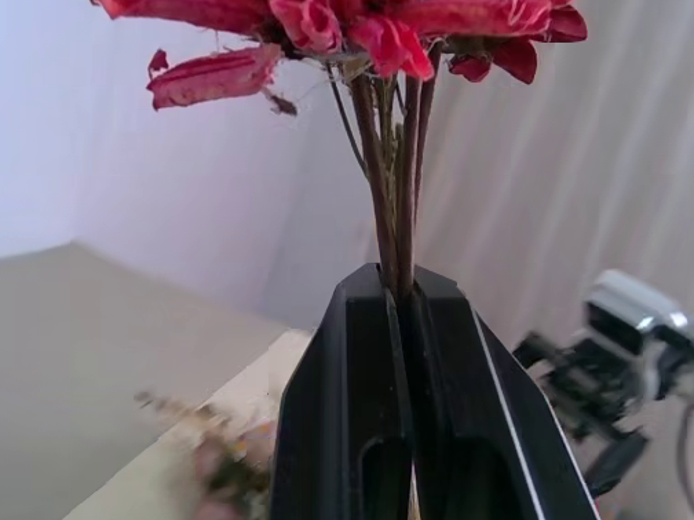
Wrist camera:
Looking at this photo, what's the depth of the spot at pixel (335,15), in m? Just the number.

0.077

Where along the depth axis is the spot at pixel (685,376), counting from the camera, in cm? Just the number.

37.2

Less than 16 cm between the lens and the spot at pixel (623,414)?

nope

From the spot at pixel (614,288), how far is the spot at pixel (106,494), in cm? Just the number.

40.8

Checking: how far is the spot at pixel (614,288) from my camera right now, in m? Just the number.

0.374

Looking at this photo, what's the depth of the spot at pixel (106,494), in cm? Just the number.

41.7

